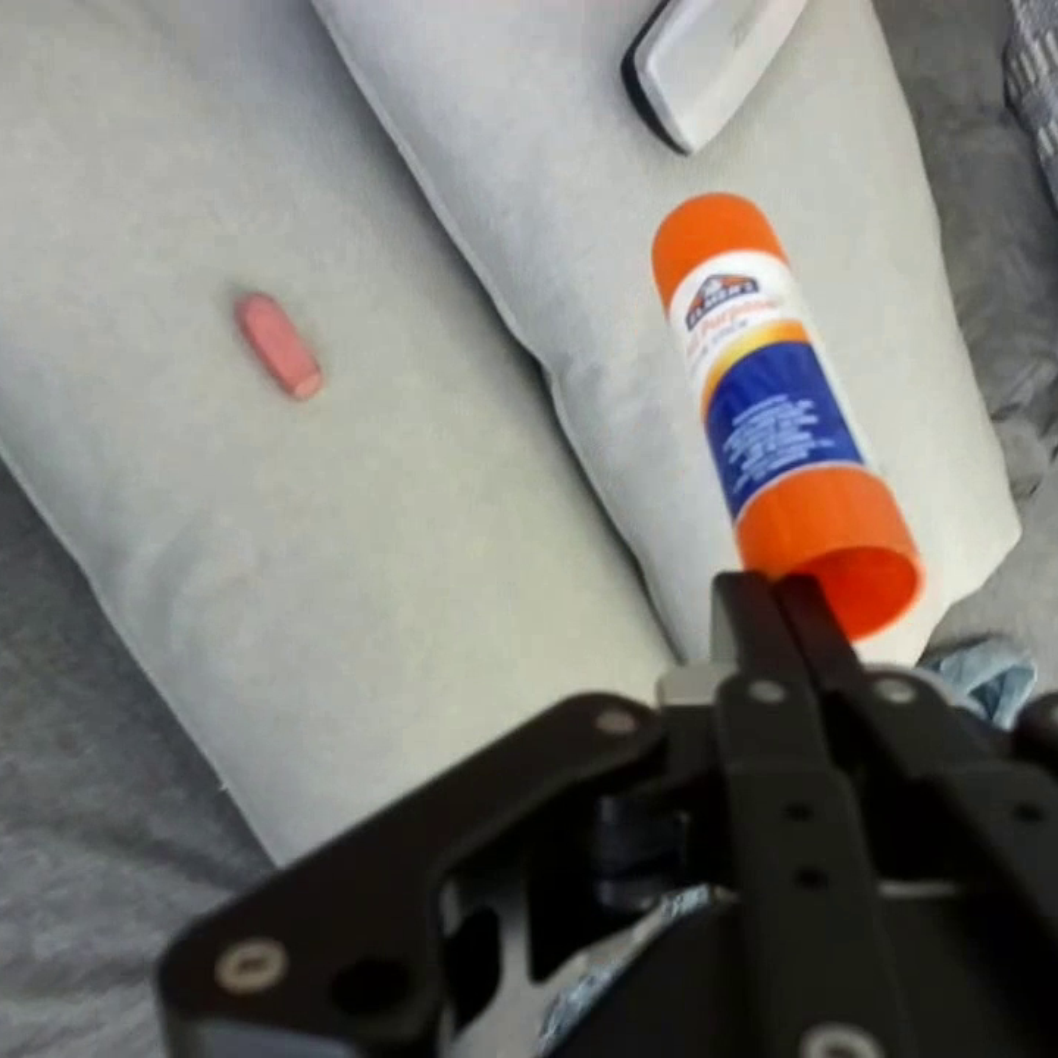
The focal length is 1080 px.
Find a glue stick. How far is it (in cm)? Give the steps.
Location: (769, 397)
Opposite edges: (710, 450), (837, 392)
Apparent size = √((837 - 710)² + (450 - 392)²) = 140 px
True size ≈ 2.4 cm
Distance = focal length · true size / apparent size = 1080 · 2.4 / 140 = 18.5 cm
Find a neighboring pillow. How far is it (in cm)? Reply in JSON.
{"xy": [332, 560], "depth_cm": 62.2}
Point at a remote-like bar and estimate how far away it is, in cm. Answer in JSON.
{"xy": [713, 66], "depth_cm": 53.6}
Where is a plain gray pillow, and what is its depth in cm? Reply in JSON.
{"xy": [589, 279], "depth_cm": 59.0}
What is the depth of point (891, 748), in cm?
11.8
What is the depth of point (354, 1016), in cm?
8.7
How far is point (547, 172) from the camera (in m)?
0.55
